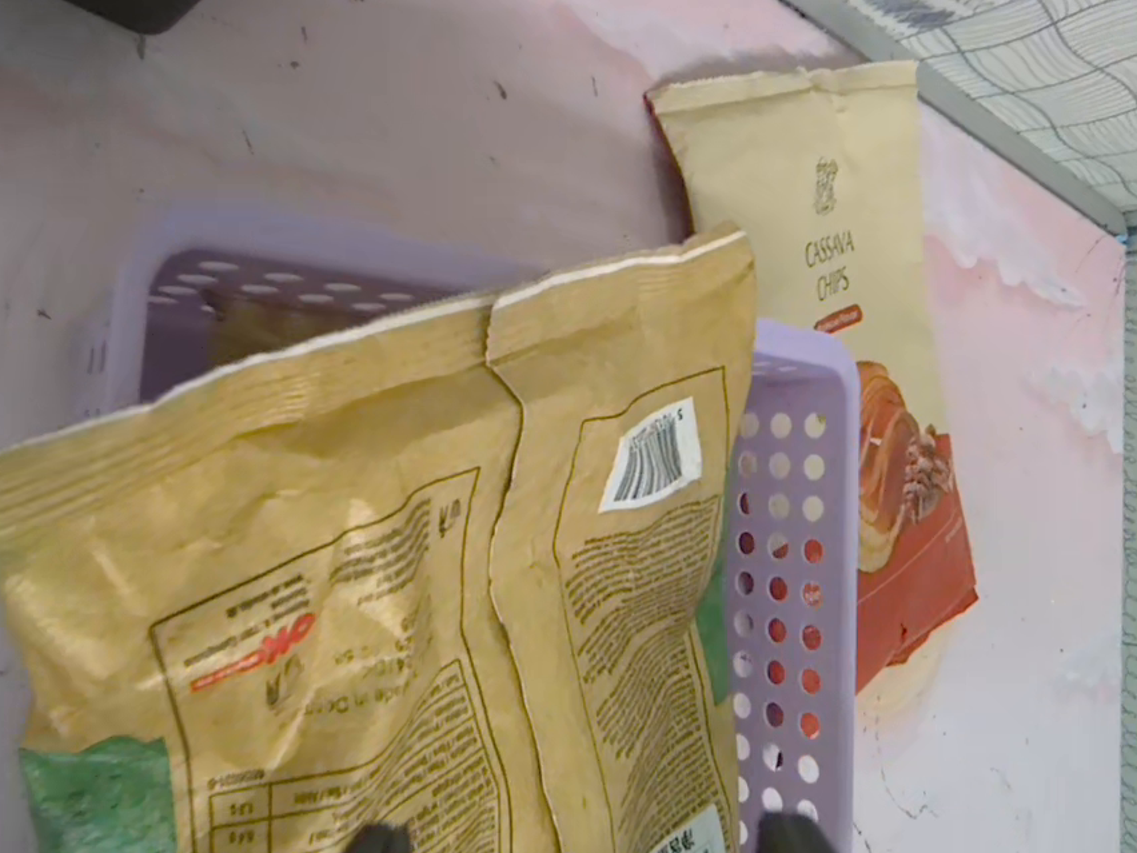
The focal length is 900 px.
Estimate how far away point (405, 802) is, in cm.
19.9
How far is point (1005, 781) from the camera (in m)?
0.57
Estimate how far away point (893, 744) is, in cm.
49.1
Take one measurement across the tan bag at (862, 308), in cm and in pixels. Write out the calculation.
Actual size ≈ 30.4 cm
Edges: (779, 74), (968, 606)
Apparent size = √((968 − 779)² + (606 − 74)²) = 565 px
